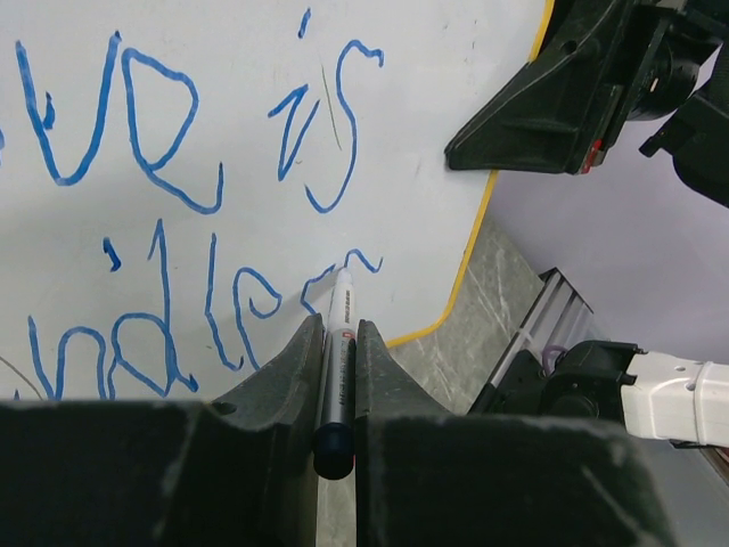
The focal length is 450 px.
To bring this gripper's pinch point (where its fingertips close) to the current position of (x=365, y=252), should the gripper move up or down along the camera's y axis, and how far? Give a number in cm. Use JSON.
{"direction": "up", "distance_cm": 3.0}

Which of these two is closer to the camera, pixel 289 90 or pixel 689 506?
pixel 289 90

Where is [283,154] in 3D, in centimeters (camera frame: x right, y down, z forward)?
(-3.1, -4.7, 17.1)

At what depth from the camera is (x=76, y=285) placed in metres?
0.150

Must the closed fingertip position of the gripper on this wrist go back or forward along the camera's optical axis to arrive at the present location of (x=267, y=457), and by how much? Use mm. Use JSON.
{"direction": "back", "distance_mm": 93}

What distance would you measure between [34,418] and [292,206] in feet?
0.511

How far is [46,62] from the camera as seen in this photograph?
11.8 centimetres

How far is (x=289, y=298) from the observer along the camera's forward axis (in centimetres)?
20.9

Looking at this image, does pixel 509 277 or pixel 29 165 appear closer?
pixel 29 165

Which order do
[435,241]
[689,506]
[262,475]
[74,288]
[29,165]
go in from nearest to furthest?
[262,475] < [29,165] < [74,288] < [435,241] < [689,506]

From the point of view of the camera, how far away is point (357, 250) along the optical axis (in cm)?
21.9

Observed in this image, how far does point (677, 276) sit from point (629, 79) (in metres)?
0.471

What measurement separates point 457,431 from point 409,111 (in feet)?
0.599

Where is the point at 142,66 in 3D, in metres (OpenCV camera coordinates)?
(-0.065, -0.062, 0.131)

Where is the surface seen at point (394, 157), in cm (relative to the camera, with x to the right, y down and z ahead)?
(1.5, -5.4, 20.4)

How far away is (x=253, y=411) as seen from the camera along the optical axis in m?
0.075

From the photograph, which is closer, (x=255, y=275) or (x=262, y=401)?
(x=262, y=401)

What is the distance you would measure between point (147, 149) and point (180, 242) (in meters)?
0.036

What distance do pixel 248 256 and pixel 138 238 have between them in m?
0.044

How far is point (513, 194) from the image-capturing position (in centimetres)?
67.2

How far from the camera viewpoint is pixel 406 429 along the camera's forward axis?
0.035 metres

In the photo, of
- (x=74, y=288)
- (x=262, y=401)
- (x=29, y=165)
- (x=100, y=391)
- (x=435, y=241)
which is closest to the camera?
(x=262, y=401)

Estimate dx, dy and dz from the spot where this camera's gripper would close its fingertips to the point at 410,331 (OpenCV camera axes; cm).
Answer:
(3.6, 1.7, 13.2)

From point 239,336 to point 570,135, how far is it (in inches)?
7.98

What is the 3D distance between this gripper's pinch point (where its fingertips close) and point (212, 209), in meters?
0.068

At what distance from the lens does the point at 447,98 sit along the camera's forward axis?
0.204 metres

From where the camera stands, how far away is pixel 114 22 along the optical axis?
0.122 meters
